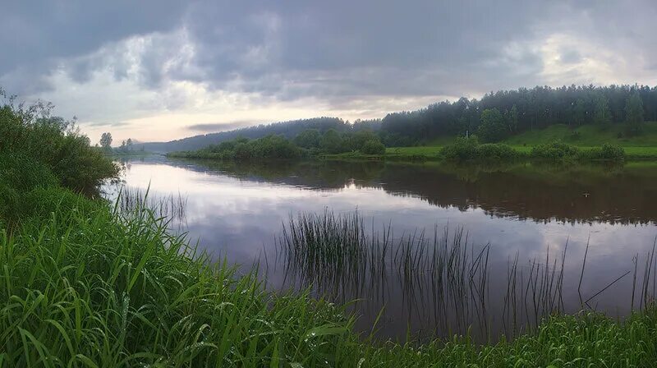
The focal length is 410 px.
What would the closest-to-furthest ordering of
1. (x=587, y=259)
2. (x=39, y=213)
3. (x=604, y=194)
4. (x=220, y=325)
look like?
(x=220, y=325), (x=39, y=213), (x=587, y=259), (x=604, y=194)

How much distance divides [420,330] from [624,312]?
4339mm

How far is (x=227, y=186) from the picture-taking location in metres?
33.7

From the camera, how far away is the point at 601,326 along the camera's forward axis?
6012mm

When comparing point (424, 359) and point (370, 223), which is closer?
point (424, 359)

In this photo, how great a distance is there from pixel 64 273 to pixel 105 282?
1.14 feet

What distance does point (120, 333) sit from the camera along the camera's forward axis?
2.90 metres

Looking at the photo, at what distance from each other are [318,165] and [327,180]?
27.9m

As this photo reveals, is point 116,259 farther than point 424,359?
No

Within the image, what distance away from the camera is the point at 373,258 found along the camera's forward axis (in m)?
9.91

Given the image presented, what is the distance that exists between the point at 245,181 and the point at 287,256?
2715 cm

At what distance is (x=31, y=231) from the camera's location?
537cm

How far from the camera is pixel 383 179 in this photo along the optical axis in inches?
1512

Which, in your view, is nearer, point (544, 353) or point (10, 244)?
point (10, 244)

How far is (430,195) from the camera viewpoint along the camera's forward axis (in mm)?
26344

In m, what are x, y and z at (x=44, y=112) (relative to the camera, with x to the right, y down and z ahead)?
(-12.91, -3.23, 18.69)

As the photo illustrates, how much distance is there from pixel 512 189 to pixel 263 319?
28843 mm

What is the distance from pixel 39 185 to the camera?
12297 mm

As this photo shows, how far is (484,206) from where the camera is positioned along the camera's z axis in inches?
842

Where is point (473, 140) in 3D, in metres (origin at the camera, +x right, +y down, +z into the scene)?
(26.18, -7.94, 74.19)

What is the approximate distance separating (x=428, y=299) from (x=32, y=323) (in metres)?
7.21

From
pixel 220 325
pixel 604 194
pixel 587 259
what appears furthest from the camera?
pixel 604 194

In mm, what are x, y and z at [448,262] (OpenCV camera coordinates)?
(2801, 1826, 9562)
